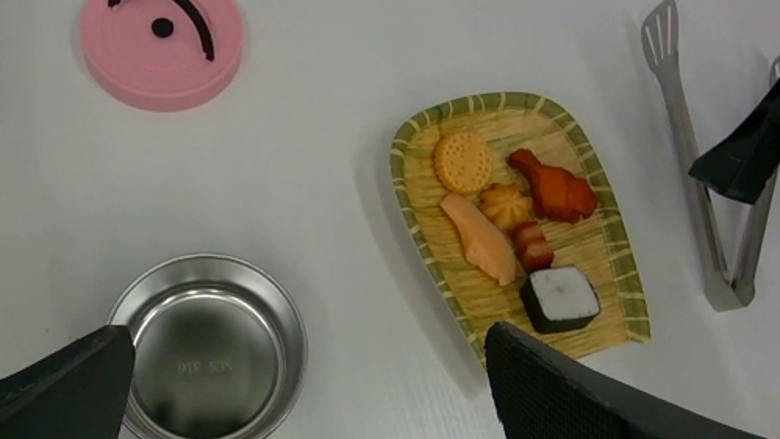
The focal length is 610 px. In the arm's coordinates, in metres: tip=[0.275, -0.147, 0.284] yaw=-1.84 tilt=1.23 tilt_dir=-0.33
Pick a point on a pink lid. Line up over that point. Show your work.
Pink lid: pixel (161, 28)
Spot straight below the gripper: (245, 428)
Error right in the picture ≈ -0.073 m
Error up in the picture ≈ 0.289 m
Picture right, in the arm's axes = (cos(yaw), sin(yaw)) = (cos(-1.84), sin(-1.84)) = (-0.266, -0.964)
Picture up, in the arm's axes = (-sin(yaw), cos(yaw)) = (0.964, -0.266)
Move = error right · picture right + error up · picture up = -0.073 · (-0.266, -0.964) + 0.289 · (0.964, -0.266) = (0.298, -0.007) m
Target = tip + move = (0.275, -0.147) + (0.298, -0.007) = (0.573, -0.154) m
Length of the move = √(0.298² + (-0.007)²) = 0.298 m
Lined up before the move (within 0.02 m)? 0.298 ≥ 0.02, so no
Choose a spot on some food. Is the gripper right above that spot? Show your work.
Food: pixel (485, 244)
Spot straight below the gripper: (245, 428)
Error right in the picture ≈ 0.168 m
Error up in the picture ≈ 0.130 m
Picture right, in the arm's axes = (cos(yaw), sin(yaw)) = (cos(-1.84), sin(-1.84)) = (-0.266, -0.964)
Picture up, in the arm's axes = (-sin(yaw), cos(yaw)) = (0.964, -0.266)
Move = error right · picture right + error up · picture up = 0.168 · (-0.266, -0.964) + 0.130 · (0.964, -0.266) = (0.081, -0.197) m
Target = tip + move = (0.275, -0.147) + (0.081, -0.197) = (0.356, -0.344) m
Length of the move = √(0.081² + (-0.197)²) = 0.213 m
Lined up (within 0.02 m)? 0.213 ≥ 0.02, so no
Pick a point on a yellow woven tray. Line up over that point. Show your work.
Yellow woven tray: pixel (508, 119)
Spot straight below the gripper: (245, 428)
Error right in the picture ≈ 0.196 m
Error up in the picture ≈ 0.234 m
Picture right, in the arm's axes = (cos(yaw), sin(yaw)) = (cos(-1.84), sin(-1.84)) = (-0.266, -0.964)
Picture up, in the arm's axes = (-sin(yaw), cos(yaw)) = (0.964, -0.266)
Move = error right · picture right + error up · picture up = 0.196 · (-0.266, -0.964) + 0.234 · (0.964, -0.266) = (0.173, -0.251) m
Target = tip + move = (0.275, -0.147) + (0.173, -0.251) = (0.448, -0.398) m
Length of the move = √(0.173² + (-0.251)²) = 0.305 m
Lined up before the move (within 0.02 m)? 0.305 ≥ 0.02, so no
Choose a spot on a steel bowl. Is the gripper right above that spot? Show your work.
Steel bowl: pixel (218, 330)
Spot straight below the gripper: (245, 428)
Error right in the picture ≈ -0.019 m
Error up in the picture ≈ 0.063 m
Picture right, in the arm's axes = (cos(yaw), sin(yaw)) = (cos(-1.84), sin(-1.84)) = (-0.266, -0.964)
Picture up, in the arm's axes = (-sin(yaw), cos(yaw)) = (0.964, -0.266)
Move = error right · picture right + error up · picture up = -0.019 · (-0.266, -0.964) + 0.063 · (0.964, -0.266) = (0.066, 0.002) m
Target = tip + move = (0.275, -0.147) + (0.066, 0.002) = (0.341, -0.145) m
Length of the move = √(0.066² + 0.002²) = 0.066 m
Lined up (within 0.02 m)? 0.066 ≥ 0.02, so no
